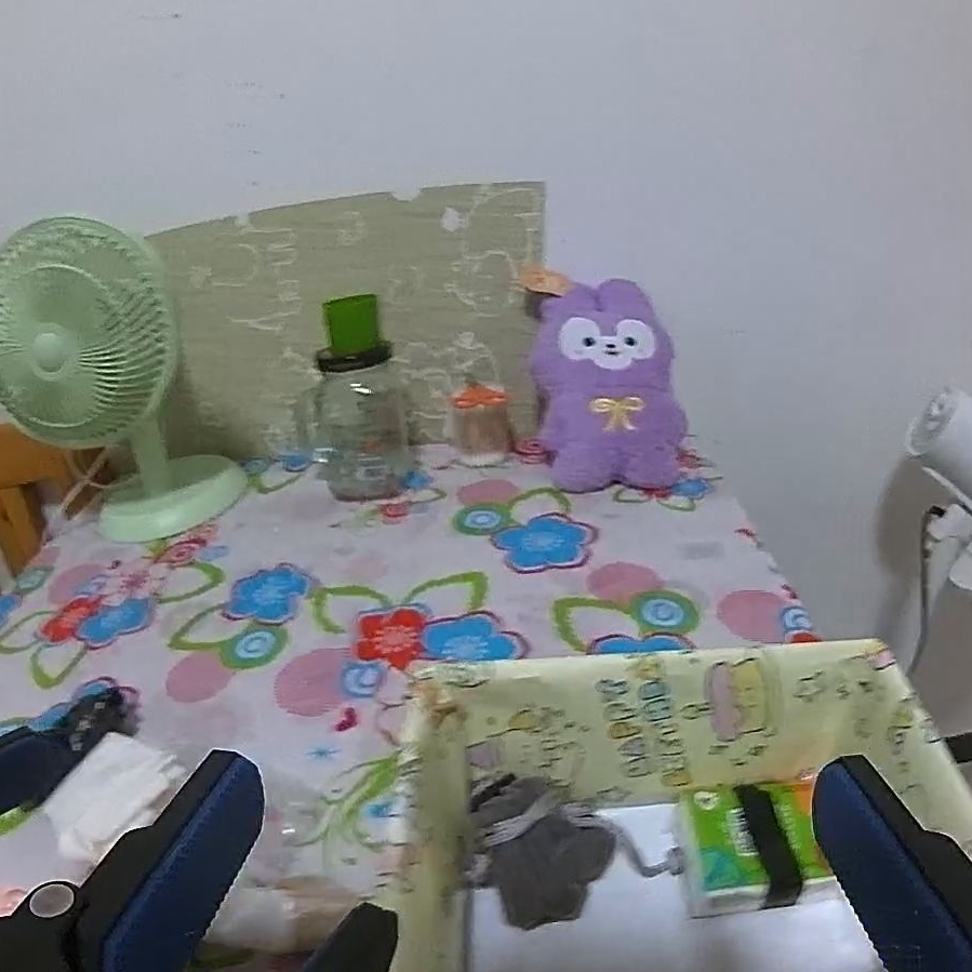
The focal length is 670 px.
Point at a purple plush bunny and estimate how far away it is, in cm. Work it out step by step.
Pixel: (611, 398)
Endpoints: (536, 387), (673, 373)
Apparent size = √((673 − 536)² + (387 − 373)²) = 138 px
Real size ≈ 13.0 cm
Distance = focal length × real size / apparent size = 670 × 13.0 / 138 = 63.1 cm
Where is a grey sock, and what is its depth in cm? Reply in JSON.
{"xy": [542, 855], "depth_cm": 24.0}
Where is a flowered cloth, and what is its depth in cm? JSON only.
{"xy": [369, 586], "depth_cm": 48.4}
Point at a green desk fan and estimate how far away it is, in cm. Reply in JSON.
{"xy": [81, 369], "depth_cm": 43.6}
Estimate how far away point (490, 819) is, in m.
0.25
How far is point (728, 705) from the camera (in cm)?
26.1
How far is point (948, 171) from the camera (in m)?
0.56
